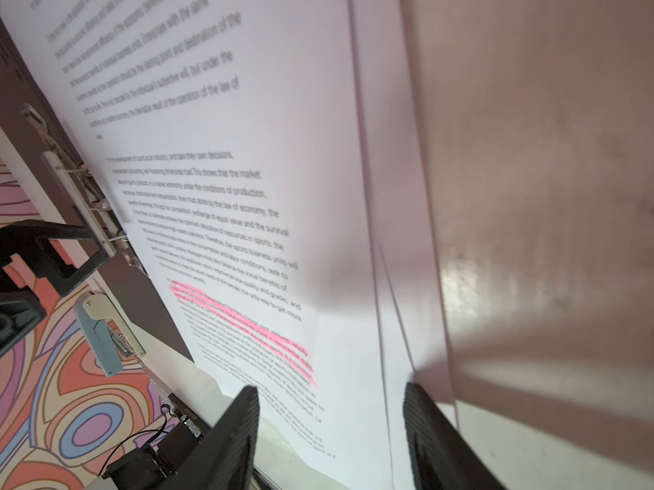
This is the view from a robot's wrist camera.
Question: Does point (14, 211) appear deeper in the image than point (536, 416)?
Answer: yes

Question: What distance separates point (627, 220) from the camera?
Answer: 47 millimeters

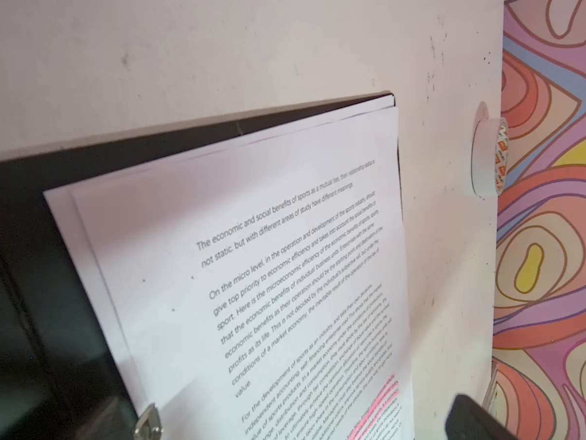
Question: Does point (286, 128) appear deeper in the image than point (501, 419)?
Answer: no

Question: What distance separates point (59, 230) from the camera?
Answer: 87 millimeters

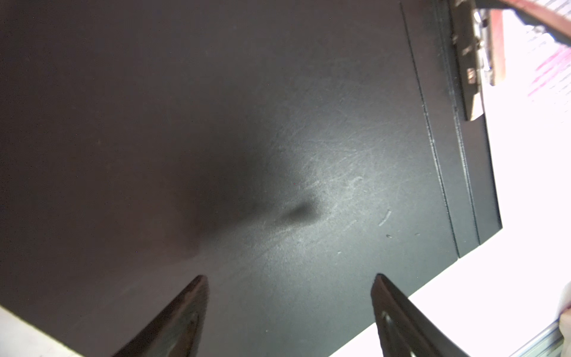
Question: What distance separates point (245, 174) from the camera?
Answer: 105 millimeters

